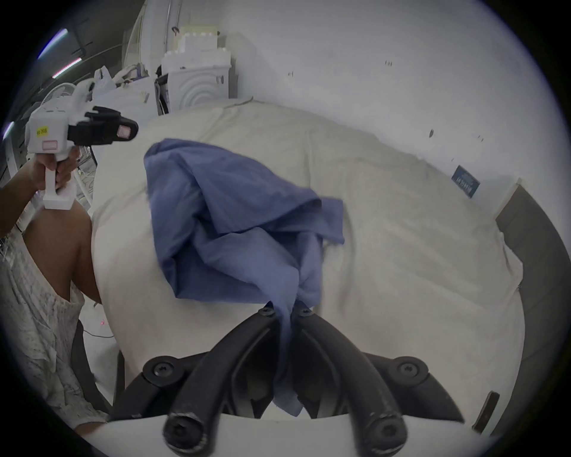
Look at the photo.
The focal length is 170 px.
Is it the surface at (319, 96) or the surface at (282, 117) that's closer to the camera?

the surface at (282, 117)

Is it the surface at (355, 139) or the surface at (199, 231) that's closer to the camera?

the surface at (199, 231)

Is it the surface at (313, 92) or the surface at (332, 286) that's closer to the camera?

the surface at (332, 286)

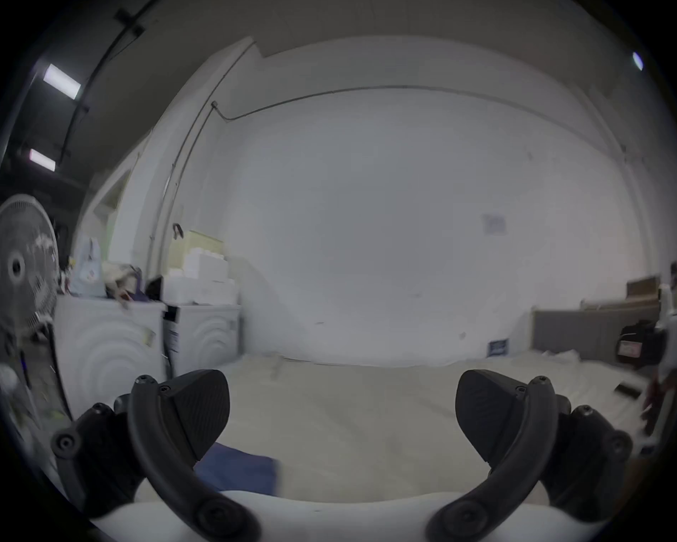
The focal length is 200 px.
Is it the surface at (285, 200) or the surface at (179, 240) that's closer to the camera?

the surface at (179, 240)

Is it the surface at (371, 263) or the surface at (232, 247) that's closer to the camera?

the surface at (371, 263)

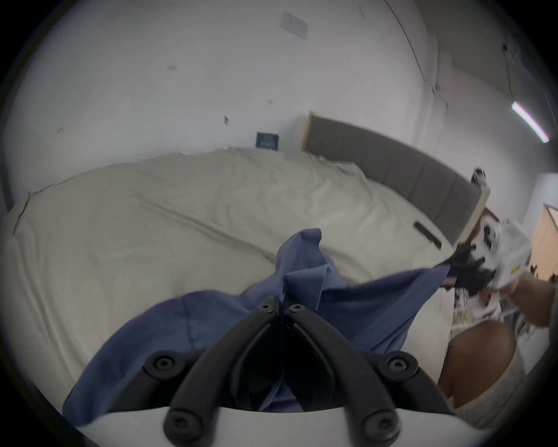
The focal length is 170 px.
Is it the surface at (173, 291) or the surface at (281, 139) that's closer to the camera?

the surface at (173, 291)

Is it the surface at (358, 132) or the surface at (237, 139) that's closer to the camera?

the surface at (358, 132)

